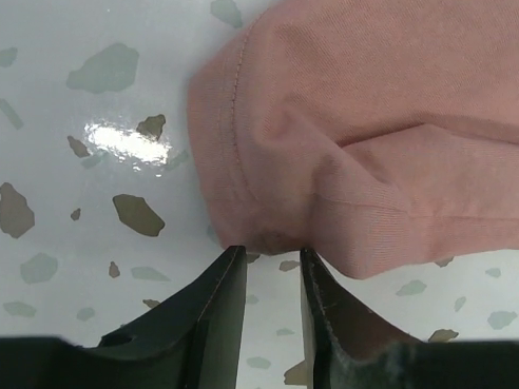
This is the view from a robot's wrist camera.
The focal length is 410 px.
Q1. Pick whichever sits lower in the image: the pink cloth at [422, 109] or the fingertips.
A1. the fingertips

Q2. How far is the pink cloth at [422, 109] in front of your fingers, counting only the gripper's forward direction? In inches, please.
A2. roughly 1.6 inches

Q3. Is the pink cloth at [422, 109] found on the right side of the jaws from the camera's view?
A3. yes

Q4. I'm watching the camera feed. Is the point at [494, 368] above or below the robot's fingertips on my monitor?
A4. below

